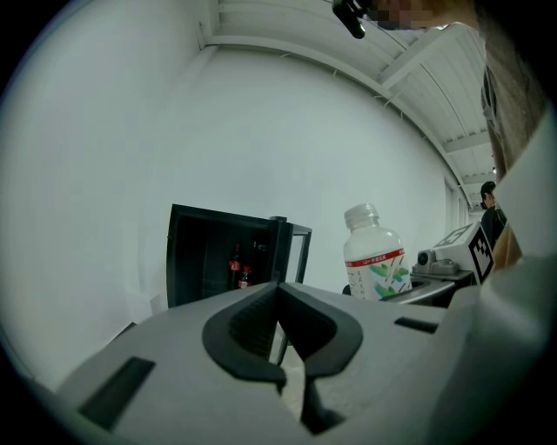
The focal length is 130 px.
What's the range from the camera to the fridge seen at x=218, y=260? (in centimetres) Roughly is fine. Roughly 64 centimetres.
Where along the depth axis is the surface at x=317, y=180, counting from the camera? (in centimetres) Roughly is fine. The camera is 84 centimetres from the surface at x=317, y=180.
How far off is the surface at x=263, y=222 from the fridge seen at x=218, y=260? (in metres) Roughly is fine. I get 0.40 metres.
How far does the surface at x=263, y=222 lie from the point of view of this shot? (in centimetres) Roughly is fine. It's 42 centimetres away.
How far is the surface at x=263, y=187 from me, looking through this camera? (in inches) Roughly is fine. 30 inches or so.
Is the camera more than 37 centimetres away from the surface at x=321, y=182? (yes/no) Yes.
